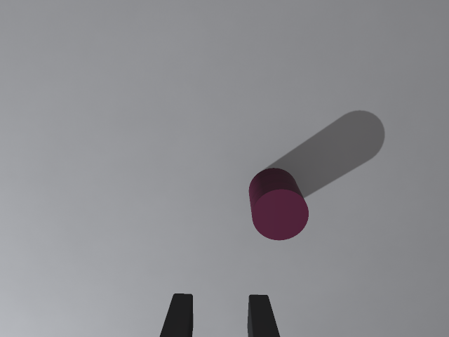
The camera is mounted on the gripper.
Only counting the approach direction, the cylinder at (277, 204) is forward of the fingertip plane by 4.3 inches.
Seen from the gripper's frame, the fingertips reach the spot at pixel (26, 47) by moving 4.7 inches left, 2.4 inches up and 5.9 inches forward.
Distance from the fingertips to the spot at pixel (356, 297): 8.3 inches.
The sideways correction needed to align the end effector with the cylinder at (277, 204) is 1.2 inches right.
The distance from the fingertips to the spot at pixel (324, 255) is 7.1 inches.
